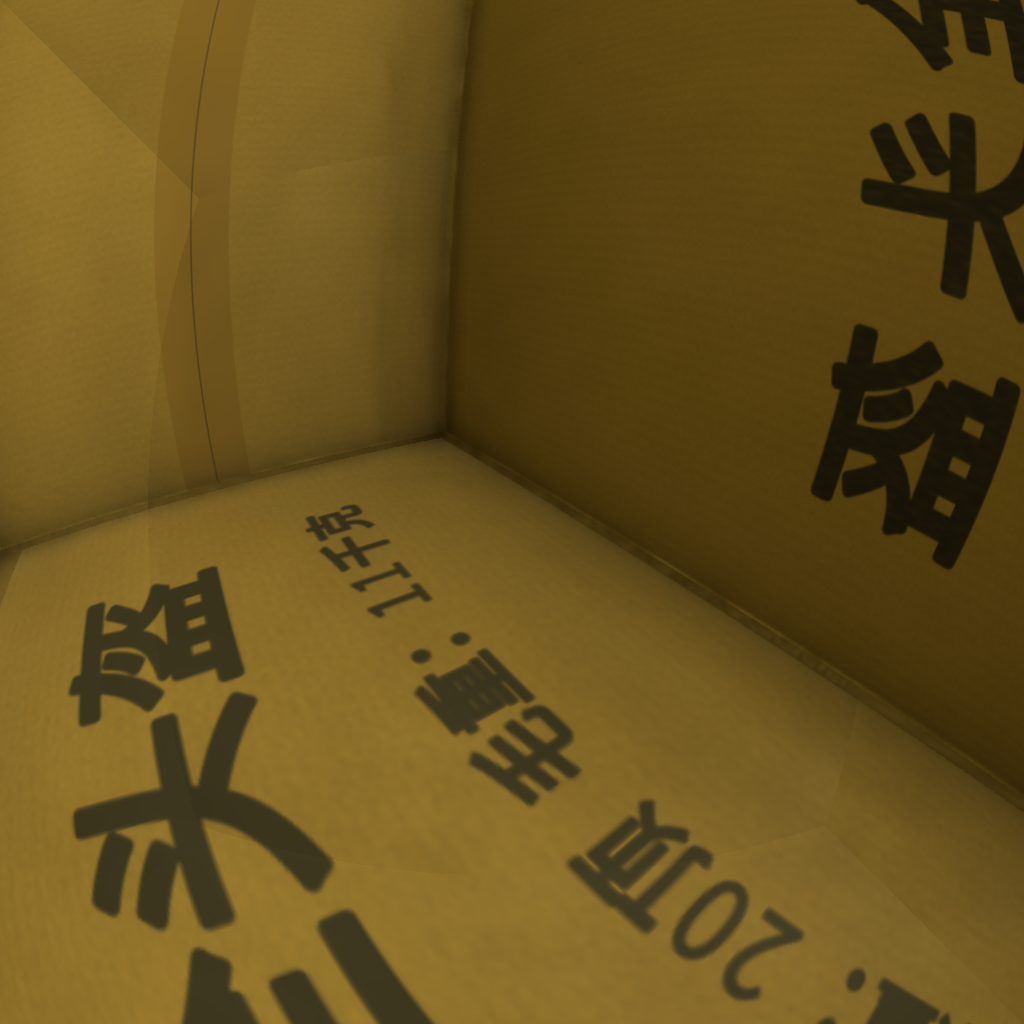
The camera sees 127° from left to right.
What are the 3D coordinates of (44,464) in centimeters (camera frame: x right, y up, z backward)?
(-36.7, 3.7, -23.0)

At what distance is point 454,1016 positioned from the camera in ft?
0.249

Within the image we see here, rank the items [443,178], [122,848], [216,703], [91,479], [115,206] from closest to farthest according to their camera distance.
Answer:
1. [122,848]
2. [216,703]
3. [115,206]
4. [91,479]
5. [443,178]

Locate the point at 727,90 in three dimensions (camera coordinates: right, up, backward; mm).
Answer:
(114, 222, -153)

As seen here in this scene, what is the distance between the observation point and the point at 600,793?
15.2cm

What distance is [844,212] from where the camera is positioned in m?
0.140

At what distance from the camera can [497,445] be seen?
1.321 ft

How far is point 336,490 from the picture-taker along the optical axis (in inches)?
13.84

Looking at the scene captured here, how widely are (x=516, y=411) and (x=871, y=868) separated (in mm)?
374

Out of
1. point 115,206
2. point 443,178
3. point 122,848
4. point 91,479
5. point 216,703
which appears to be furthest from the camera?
point 443,178

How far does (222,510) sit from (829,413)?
1.310 feet

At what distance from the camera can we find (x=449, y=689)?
0.639ft

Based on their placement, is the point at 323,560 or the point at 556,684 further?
the point at 323,560

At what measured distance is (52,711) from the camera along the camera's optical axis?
5.20 inches

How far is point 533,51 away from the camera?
0.753ft

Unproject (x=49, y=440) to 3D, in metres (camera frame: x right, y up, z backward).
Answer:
(-0.357, 0.055, -0.227)

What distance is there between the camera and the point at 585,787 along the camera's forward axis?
0.508ft

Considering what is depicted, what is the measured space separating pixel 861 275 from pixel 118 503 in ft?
1.677

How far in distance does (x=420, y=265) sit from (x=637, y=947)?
1.547ft

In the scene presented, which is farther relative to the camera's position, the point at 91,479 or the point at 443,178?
the point at 443,178

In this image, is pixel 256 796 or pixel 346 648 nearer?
pixel 256 796

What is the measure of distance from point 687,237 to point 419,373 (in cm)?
28.4

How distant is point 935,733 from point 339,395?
0.495 meters
